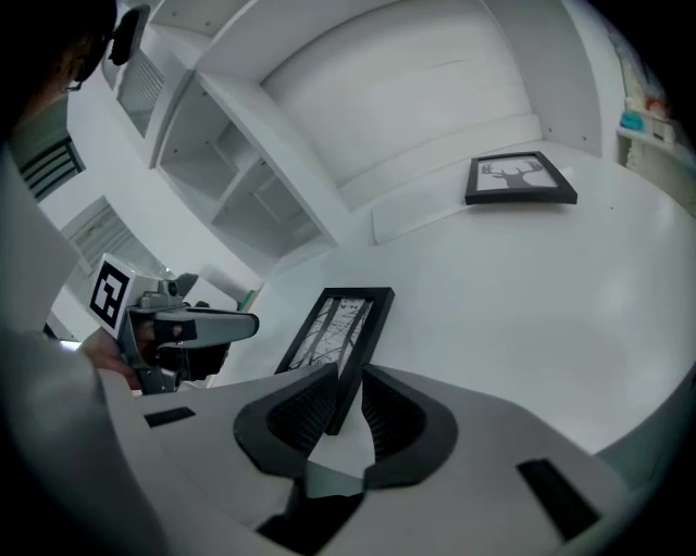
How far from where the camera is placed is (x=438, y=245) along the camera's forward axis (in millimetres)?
199

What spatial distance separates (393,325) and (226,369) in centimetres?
38.6

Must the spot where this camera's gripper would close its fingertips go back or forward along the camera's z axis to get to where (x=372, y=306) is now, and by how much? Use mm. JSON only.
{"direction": "forward", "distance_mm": 78}

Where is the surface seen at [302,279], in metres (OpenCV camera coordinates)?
(-0.100, -0.002, 0.357)

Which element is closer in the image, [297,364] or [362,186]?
[297,364]

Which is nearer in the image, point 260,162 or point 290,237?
point 260,162

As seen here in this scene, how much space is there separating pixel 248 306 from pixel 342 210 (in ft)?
2.19

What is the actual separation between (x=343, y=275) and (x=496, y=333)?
0.736 ft

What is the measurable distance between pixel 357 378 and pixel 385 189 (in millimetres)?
504

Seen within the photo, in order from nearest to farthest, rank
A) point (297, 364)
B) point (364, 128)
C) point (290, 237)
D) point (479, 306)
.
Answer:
point (479, 306), point (297, 364), point (364, 128), point (290, 237)

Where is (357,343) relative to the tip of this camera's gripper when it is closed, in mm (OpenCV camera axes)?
(16, 12, 57)

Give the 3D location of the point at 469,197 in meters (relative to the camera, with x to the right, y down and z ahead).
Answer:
(0.174, -0.120, 0.189)

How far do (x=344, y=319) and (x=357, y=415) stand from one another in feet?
0.35

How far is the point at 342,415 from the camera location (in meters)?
0.12

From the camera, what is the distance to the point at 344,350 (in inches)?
6.60

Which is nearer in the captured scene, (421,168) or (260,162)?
(260,162)

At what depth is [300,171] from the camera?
31.6 centimetres

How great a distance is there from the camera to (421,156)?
1.265ft

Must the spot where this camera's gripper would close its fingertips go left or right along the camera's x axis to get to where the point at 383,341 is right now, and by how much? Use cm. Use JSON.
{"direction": "right", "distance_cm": 4.3}

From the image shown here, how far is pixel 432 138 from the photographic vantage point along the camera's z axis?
1.138 feet

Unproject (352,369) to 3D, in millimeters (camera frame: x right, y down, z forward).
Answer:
(5, 85, 145)

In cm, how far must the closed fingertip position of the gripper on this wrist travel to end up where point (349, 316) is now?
9.1

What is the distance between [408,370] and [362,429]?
0.213ft

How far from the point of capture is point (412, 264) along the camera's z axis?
205mm

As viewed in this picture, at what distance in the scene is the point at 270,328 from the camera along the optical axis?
30.3 cm

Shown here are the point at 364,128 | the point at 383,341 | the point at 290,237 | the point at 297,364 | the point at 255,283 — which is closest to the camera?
the point at 383,341

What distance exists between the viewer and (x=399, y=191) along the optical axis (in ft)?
1.31
